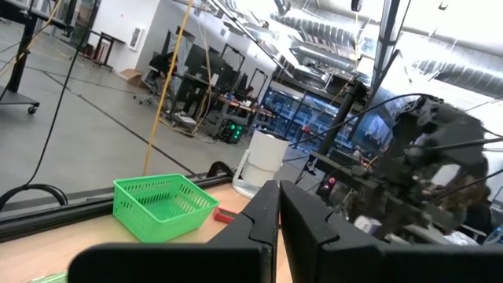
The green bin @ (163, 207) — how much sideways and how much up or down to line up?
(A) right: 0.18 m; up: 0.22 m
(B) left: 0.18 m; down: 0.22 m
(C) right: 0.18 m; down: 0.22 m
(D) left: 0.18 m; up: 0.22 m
B

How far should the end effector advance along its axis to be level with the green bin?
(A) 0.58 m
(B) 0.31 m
B

